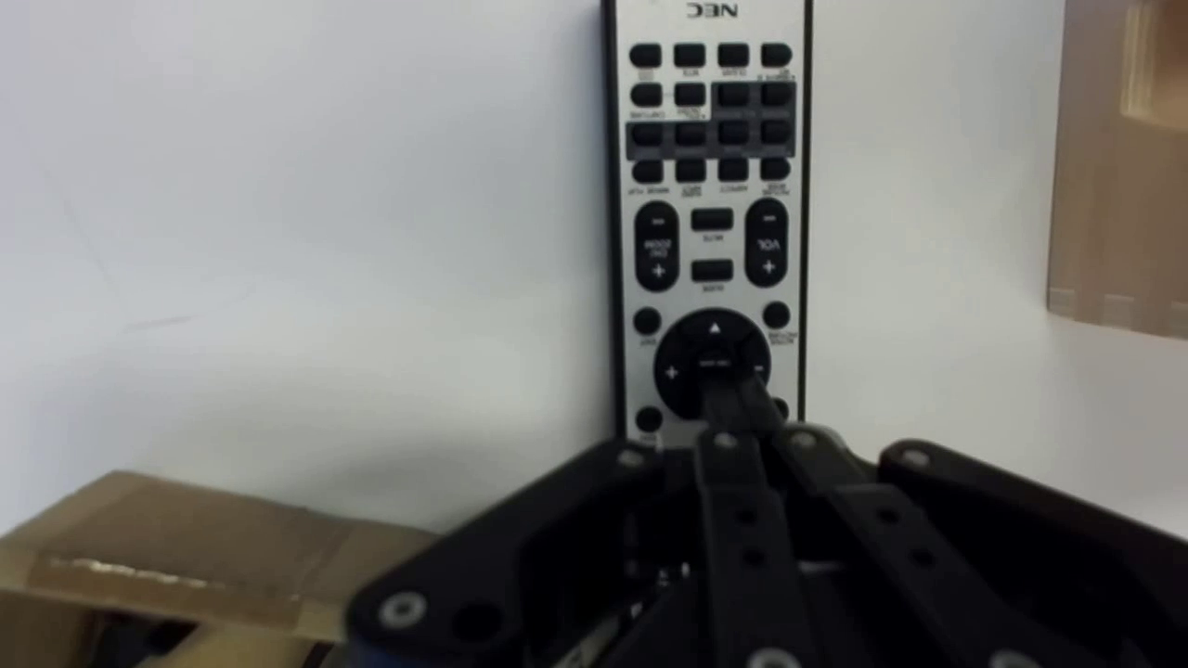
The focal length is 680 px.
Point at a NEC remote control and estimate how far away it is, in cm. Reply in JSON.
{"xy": [707, 58], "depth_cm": 16.2}
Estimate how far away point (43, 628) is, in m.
0.14
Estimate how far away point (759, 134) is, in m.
0.17
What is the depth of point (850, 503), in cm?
10.0
